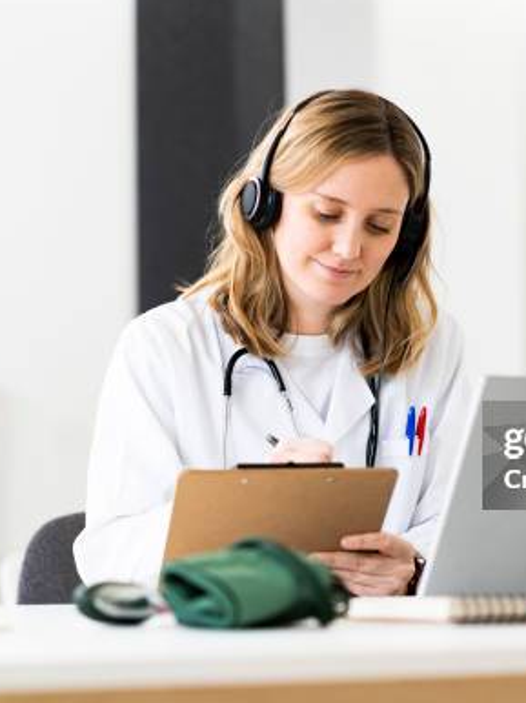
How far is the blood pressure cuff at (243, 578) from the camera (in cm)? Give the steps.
Endpoints: (159, 593), (342, 584)
Real size ≈ 18.8 cm
Apparent size = √((342 - 159)² + (593 - 584)²) = 183 px
Focal length ≈ 2640 px
Depth = focal length × real size / apparent size = 2640 × 18.8 / 183 = 271.2 cm
